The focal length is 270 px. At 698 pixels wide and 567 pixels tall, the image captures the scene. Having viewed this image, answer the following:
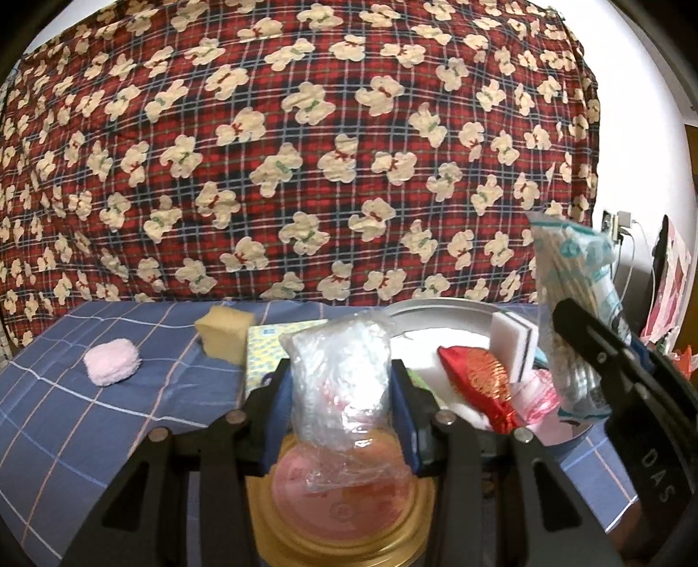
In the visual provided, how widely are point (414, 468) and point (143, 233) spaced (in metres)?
0.489

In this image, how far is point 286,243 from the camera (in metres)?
0.417

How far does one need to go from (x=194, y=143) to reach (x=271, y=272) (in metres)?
0.251

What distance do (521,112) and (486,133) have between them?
0.136 meters

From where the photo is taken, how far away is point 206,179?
34.8 cm

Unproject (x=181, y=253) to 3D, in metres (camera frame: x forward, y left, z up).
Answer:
(0.385, 0.279, 0.053)

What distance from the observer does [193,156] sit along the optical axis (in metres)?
0.327

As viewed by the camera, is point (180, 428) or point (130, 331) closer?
point (180, 428)

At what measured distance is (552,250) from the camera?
0.105m

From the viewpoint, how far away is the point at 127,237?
1.145ft

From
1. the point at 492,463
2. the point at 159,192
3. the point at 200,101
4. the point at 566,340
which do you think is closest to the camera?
the point at 492,463

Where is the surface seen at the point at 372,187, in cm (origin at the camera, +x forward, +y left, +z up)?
(40.8, -3.9, 15.4)

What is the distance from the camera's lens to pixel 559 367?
104mm

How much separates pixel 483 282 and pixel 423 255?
0.159m

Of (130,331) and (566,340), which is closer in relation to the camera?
(566,340)

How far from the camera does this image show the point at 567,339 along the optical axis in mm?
94

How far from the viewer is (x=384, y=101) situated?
0.350 metres
